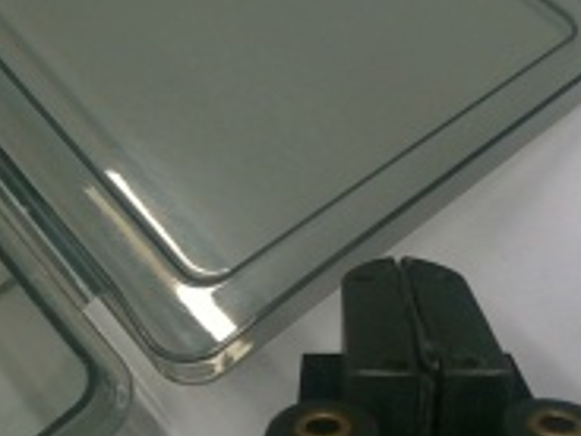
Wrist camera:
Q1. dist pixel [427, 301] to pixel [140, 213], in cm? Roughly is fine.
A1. It comes to 8 cm.

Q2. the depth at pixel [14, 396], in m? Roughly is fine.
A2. About 0.13 m from the camera.

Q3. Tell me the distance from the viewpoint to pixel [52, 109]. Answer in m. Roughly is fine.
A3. Roughly 0.16 m.

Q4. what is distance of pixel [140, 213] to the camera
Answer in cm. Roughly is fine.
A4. Depth: 15 cm.

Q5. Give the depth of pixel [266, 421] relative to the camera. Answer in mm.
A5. 127 mm from the camera.

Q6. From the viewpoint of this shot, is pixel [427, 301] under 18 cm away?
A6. Yes

